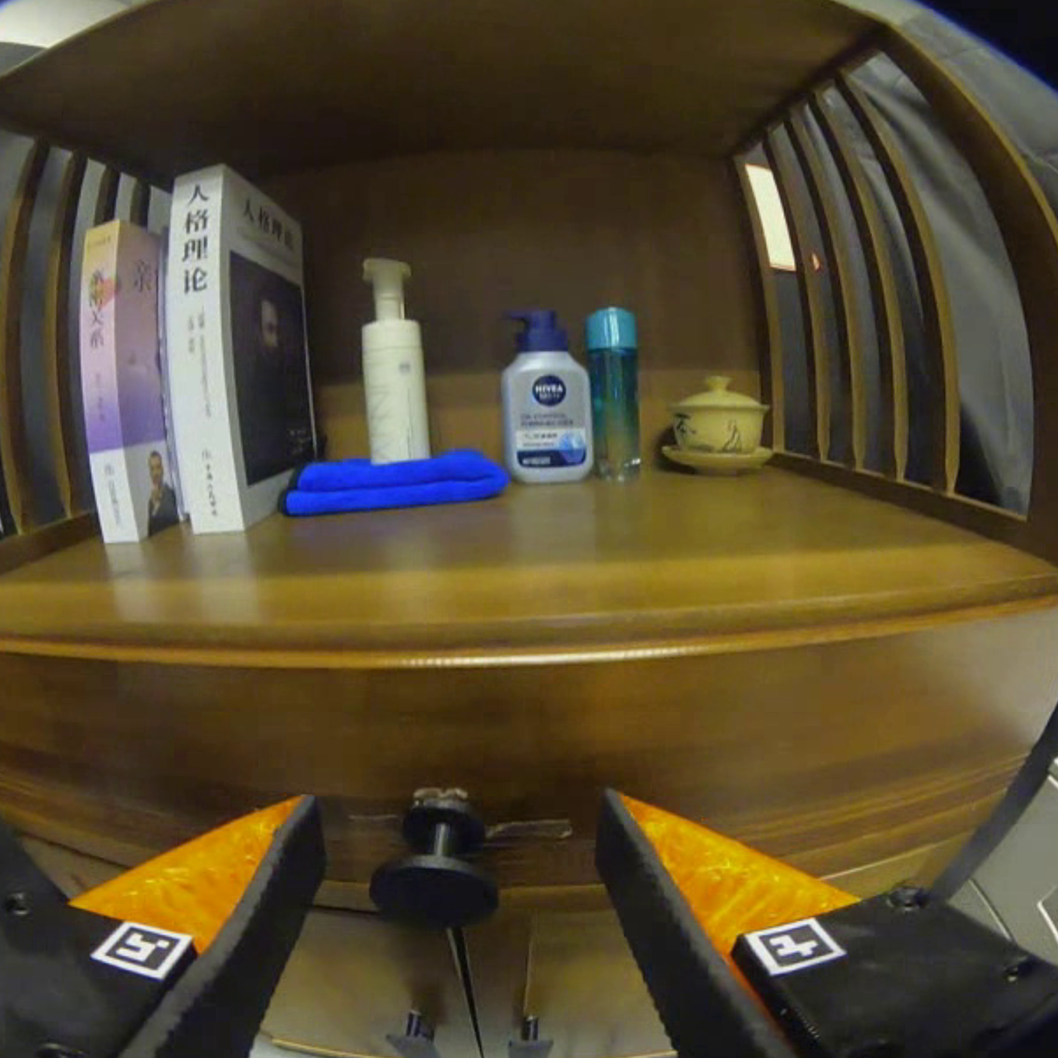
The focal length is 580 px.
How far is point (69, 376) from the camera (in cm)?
29.5
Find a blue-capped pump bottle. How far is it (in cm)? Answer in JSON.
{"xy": [545, 408], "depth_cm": 36.9}
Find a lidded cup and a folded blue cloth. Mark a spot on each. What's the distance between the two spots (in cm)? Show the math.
Lidded cup: pixel (717, 424), depth: about 38.5 cm
Folded blue cloth: pixel (396, 482), depth: about 33.7 cm
Offset across the image: about 23.7 cm
Depth offset = 38.5 - 33.7 = 4.8 cm
Straight-line distance = sqrt(offset across the image^2 + depth offset^2) = sqrt(23.7^2 + 4.8^2) = 24.2 cm
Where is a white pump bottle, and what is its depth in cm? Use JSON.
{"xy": [392, 373], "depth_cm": 37.5}
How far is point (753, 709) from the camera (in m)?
0.148
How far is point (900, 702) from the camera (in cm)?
14.4
